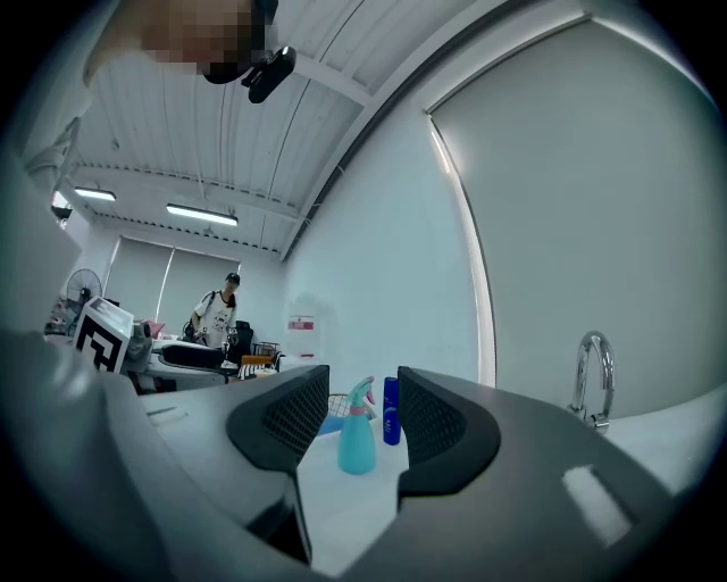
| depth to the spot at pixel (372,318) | 817 millimeters |
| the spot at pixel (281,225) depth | 2830 millimeters |
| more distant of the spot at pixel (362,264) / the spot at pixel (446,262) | the spot at pixel (362,264) |
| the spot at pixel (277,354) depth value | 2621 millimeters |
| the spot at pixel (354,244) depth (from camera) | 1096 millimeters |
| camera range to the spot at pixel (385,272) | 794 millimeters |
